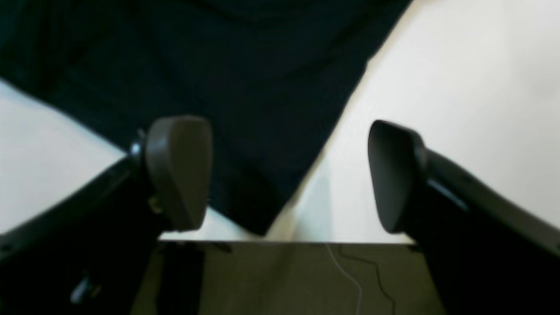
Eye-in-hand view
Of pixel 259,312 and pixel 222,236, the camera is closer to pixel 222,236.
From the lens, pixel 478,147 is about 14.9 cm away.
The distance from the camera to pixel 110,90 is 13.4 cm.
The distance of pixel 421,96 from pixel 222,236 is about 13.3 cm.
